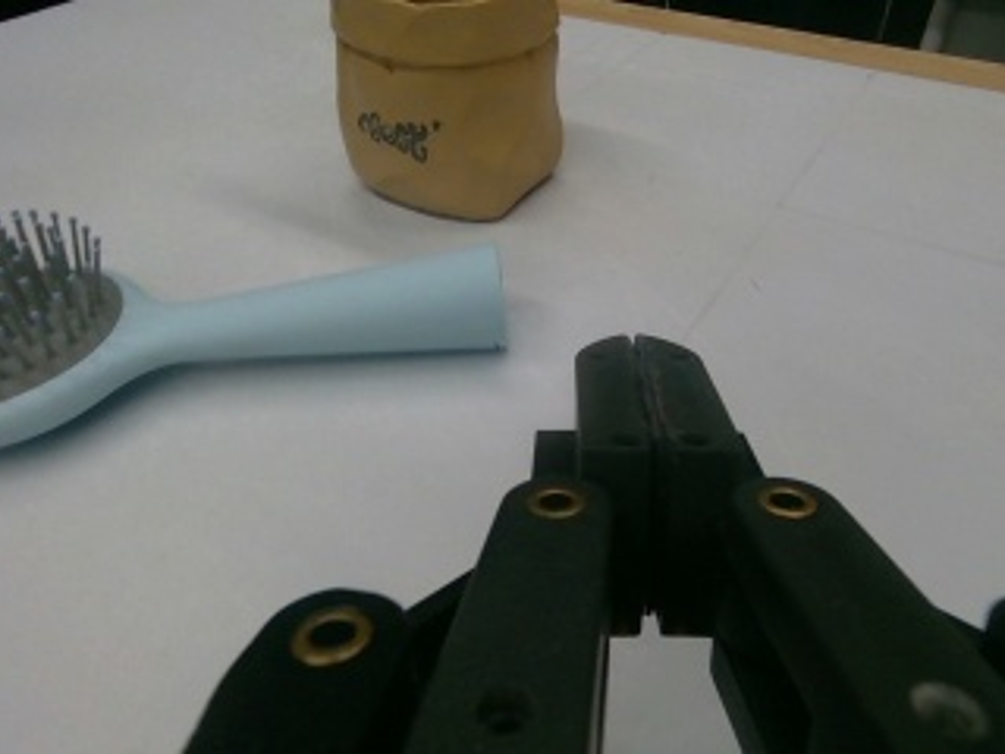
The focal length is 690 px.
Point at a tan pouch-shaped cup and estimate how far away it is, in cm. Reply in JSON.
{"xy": [447, 64], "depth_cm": 21.6}
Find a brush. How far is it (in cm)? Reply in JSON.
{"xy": [39, 331], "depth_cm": 17.9}
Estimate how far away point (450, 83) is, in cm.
22.0
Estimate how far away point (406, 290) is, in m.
0.191
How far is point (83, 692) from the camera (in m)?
0.137
